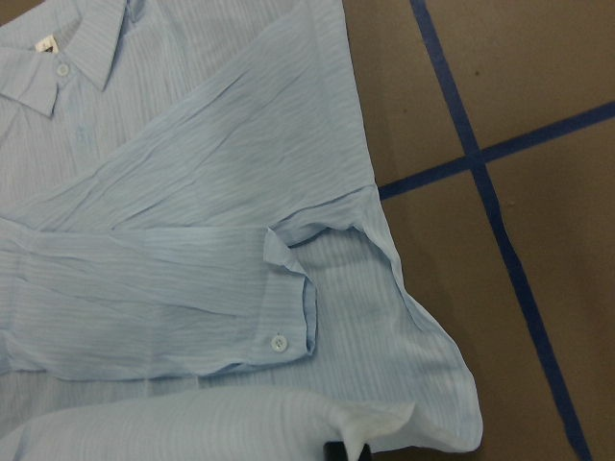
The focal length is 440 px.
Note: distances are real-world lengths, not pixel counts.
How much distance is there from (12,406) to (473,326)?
1.408ft

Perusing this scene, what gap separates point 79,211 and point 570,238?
0.406m

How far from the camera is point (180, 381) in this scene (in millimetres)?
367

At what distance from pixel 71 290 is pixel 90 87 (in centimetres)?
19.2

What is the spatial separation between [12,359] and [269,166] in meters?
0.319

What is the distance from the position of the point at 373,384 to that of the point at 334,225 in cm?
11.8

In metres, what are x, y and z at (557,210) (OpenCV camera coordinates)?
(0.163, -0.012, 0.291)

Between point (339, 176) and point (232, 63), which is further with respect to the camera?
point (232, 63)

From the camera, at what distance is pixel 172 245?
38.0 centimetres

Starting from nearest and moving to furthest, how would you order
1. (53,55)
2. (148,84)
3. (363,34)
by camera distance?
1. (363,34)
2. (148,84)
3. (53,55)

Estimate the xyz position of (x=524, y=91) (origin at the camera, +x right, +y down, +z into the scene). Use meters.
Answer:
(0.147, -0.094, 0.302)

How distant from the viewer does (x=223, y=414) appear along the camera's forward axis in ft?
0.670

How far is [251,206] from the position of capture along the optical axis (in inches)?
14.11

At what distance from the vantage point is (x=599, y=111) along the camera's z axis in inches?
11.31

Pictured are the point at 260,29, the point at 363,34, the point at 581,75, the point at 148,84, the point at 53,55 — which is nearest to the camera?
the point at 581,75

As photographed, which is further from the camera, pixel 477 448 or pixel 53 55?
pixel 53 55

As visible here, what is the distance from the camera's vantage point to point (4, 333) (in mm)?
433

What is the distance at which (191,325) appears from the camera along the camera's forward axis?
0.369m

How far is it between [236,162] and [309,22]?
0.124 metres

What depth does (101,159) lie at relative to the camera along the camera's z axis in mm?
410

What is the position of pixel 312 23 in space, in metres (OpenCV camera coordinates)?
(0.003, -0.159, 0.344)

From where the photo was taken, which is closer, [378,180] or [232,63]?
[378,180]

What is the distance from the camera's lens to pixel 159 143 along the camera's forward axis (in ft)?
1.284
